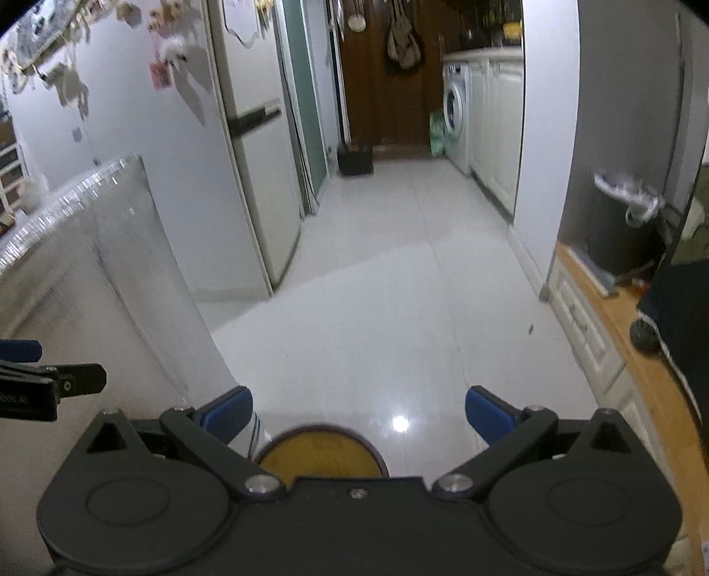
What is the depth separation between the spot at pixel (576,125) and the spot at pixel (432,218), the farther of the two?
Answer:
3 ft
From the camera's point of view, is the spot at pixel (273,77) or the spot at pixel (386,97) farther away?
A) the spot at pixel (386,97)
B) the spot at pixel (273,77)
Answer:
A) the spot at pixel (386,97)
Determine the distance from the spot at pixel (386,97) to the spot at pixel (576,125).
A) 7 ft
B) 4 ft
Answer:
A) 7 ft
